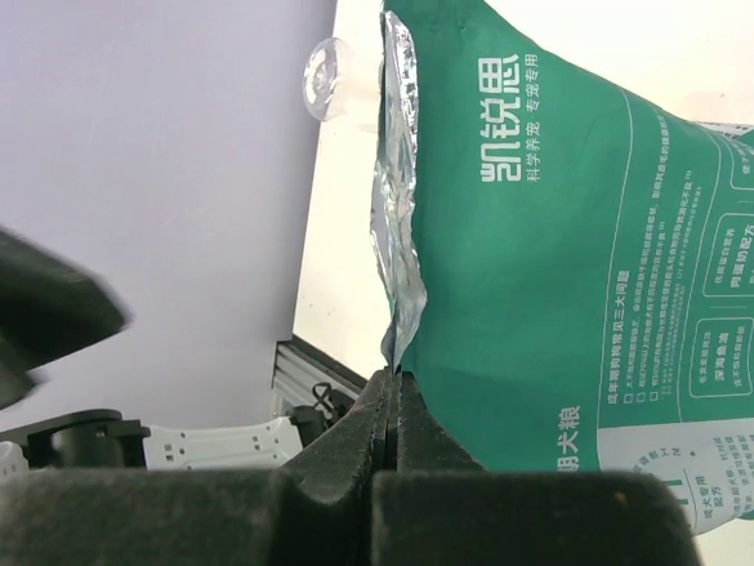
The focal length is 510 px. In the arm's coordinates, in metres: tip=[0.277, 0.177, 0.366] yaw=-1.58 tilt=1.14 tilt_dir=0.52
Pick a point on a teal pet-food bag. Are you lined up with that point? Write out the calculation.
Teal pet-food bag: at (623, 257)
Where the gripper would land, going straight down: (431, 375)
Offset right in the picture ≈ 0.039 m
Offset up in the picture ≈ 0.037 m
Picture right, in the arm's axes = (cos(yaw), sin(yaw)) = (cos(-1.58), sin(-1.58)) = (-0.009, -1.000)
Picture up, in the arm's axes = (-sin(yaw), cos(yaw)) = (1.000, -0.009)
Move = offset right · picture right + offset up · picture up = 0.039 · (-0.009, -1.000) + 0.037 · (1.000, -0.009) = (0.037, -0.039) m
Target = tip + move = (0.277, 0.177) + (0.037, -0.039) = (0.314, 0.138) m
Distance to move = √(0.037² + (-0.039)²) = 0.054 m
Lined up (within 0.02 m)? 0.054 ≥ 0.02, so no
